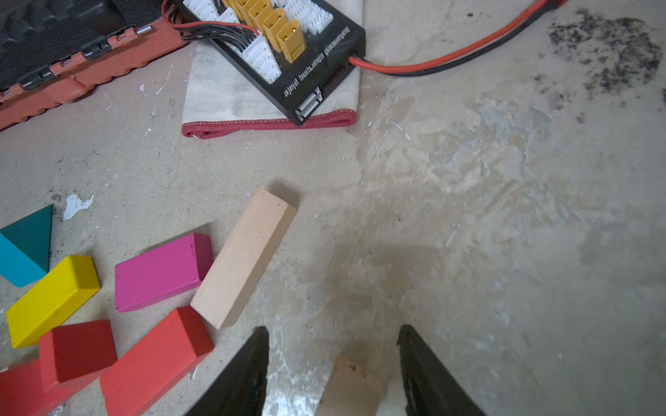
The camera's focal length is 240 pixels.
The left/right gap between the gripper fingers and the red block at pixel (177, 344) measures 87 mm to the left.
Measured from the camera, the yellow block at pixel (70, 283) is 160 mm away.
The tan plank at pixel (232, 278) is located 71 mm from the end effector's fingertips.
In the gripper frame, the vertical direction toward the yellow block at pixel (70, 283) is down.
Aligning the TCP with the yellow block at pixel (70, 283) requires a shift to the left.
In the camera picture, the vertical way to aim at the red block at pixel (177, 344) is down.
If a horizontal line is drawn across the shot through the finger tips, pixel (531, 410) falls below it.
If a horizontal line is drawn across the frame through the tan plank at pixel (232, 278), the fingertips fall below it.
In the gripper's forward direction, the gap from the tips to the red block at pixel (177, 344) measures 26 mm.
